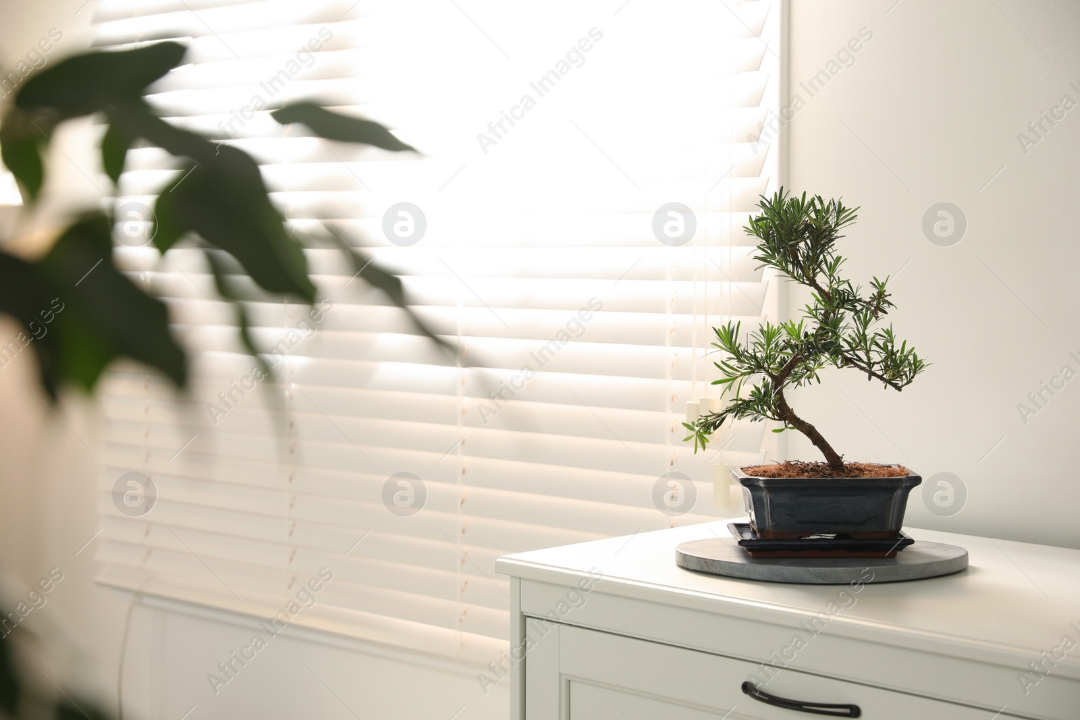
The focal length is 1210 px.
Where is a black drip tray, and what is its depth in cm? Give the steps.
Pixel: (817, 544)
Edge pixels: (732, 536), (910, 544)
Apparent size = √((910 - 732)² + (544 - 536)²) = 178 px
Actual size ≈ 18.2 cm
Distance from the camera = focal length · actual size / apparent size = 1210 · 18.2 / 178 = 123.7 cm
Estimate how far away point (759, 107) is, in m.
1.677
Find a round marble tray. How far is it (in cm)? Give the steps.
Pixel: (820, 568)
Edge pixels: (675, 561), (966, 566)
Apparent size = √((966 - 675)² + (566 - 561)²) = 291 px
Actual size ≈ 29.6 cm
Distance from the camera = focal length · actual size / apparent size = 1210 · 29.6 / 291 = 123.1 cm
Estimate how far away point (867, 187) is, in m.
1.583
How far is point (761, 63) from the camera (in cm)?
167.2
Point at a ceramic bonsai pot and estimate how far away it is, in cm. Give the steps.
Pixel: (826, 504)
Edge pixels: (746, 504), (906, 504)
Apparent size = 906 - 746 = 160 px
Actual size ≈ 16.3 cm
Distance from the camera = focal length · actual size / apparent size = 1210 · 16.3 / 160 = 123.3 cm
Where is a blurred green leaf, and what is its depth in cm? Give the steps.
Pixel: (107, 307)
Edge pixels: (62, 235), (178, 384)
Apparent size = √((178 - 62)² + (384 - 235)²) = 189 px
Actual size ≈ 7.9 cm
Distance from the camera = focal length · actual size / apparent size = 1210 · 7.9 / 189 = 50.6 cm
